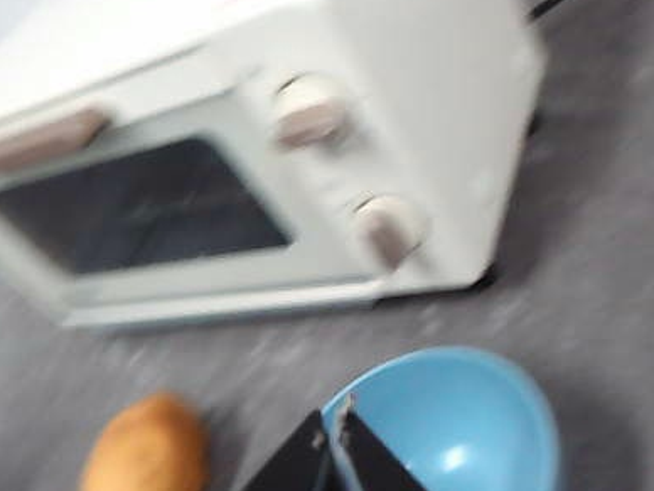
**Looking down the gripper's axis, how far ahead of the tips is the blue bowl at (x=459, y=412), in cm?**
19.3

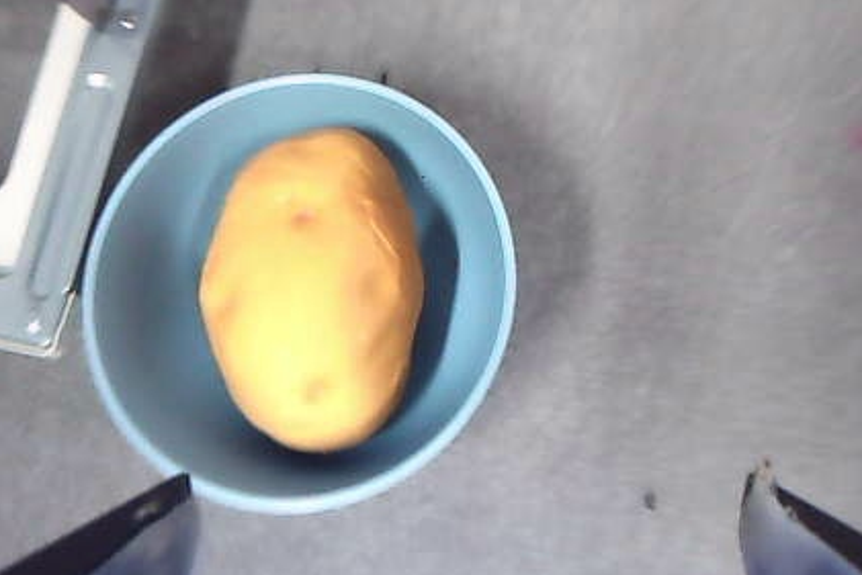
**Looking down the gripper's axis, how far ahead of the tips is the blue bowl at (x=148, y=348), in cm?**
13.6

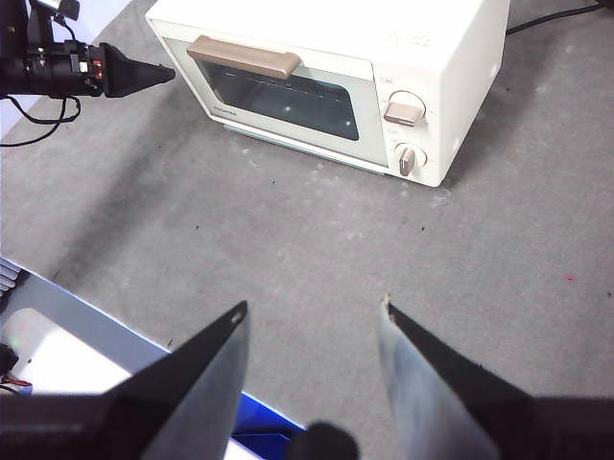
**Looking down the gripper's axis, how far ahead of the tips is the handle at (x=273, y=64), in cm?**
34.0

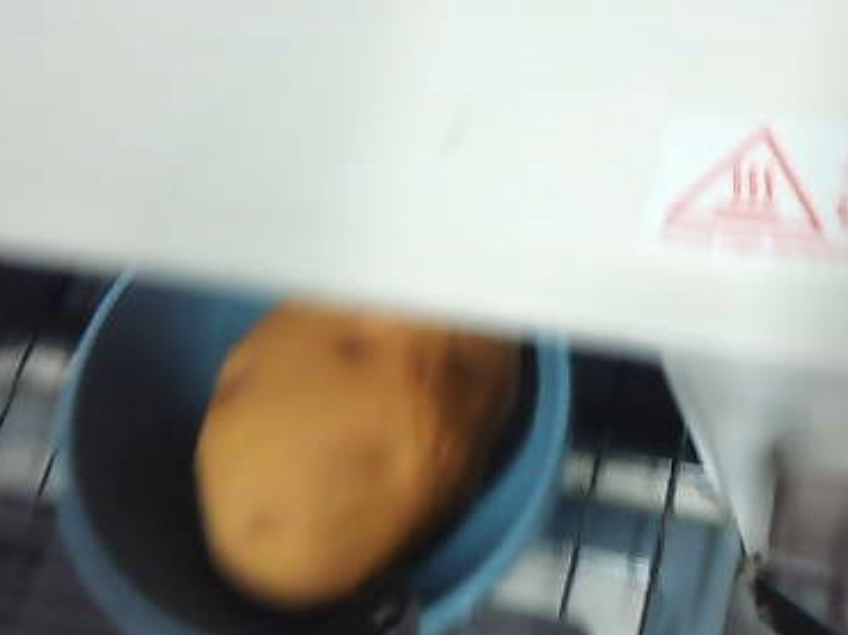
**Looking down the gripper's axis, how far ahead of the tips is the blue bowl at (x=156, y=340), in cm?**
14.9

